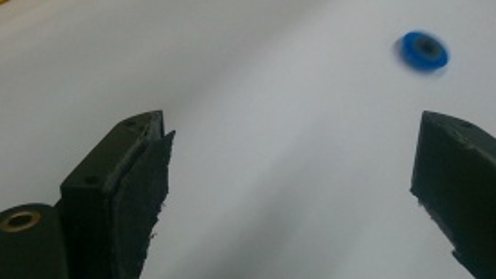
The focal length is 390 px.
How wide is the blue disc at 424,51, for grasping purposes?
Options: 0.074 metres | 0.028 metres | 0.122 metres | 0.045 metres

0.028 metres

